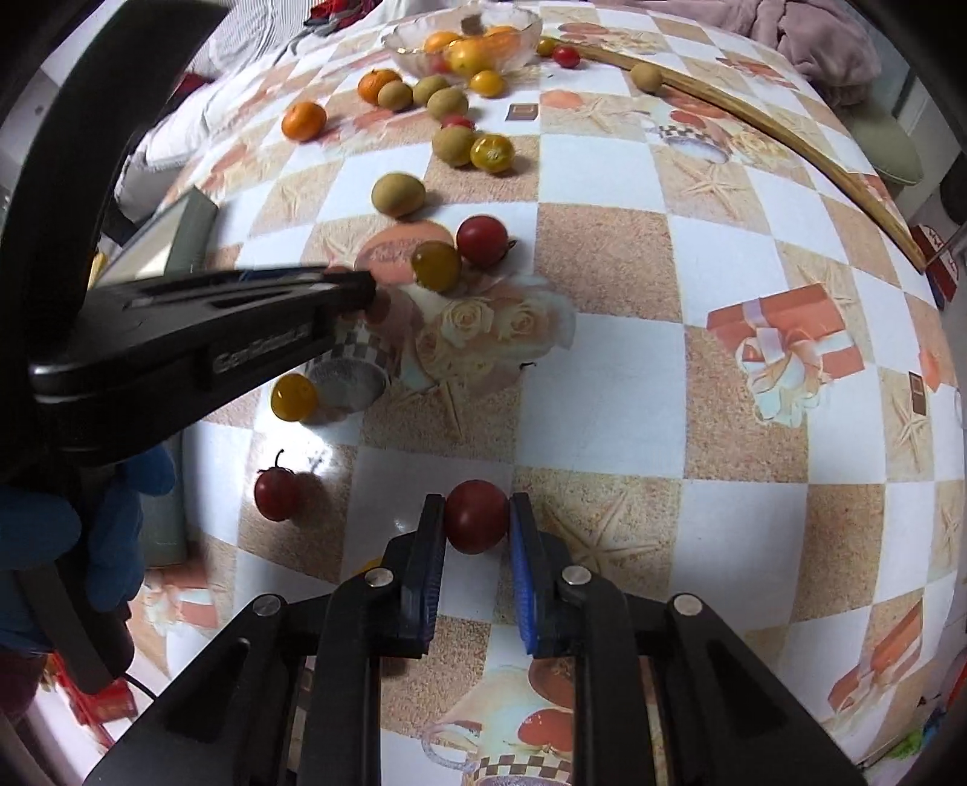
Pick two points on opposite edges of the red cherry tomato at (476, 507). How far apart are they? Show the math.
Physical size ≈ 2.3 cm
Opposite edges: (476, 479), (476, 554)
Size in pixels = 554 − 479 = 75 px
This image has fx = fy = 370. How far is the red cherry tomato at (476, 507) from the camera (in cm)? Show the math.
Depth = focal length × physical size / size in pixels = 370 × 2.3 / 75 = 11.3 cm
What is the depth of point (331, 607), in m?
0.062
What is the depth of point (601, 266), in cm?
14.8
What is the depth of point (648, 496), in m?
0.124
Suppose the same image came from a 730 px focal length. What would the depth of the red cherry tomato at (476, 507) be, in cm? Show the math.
Depth = focal length × physical size / size in pixels = 730 × 2.3 / 75 = 22.4 cm
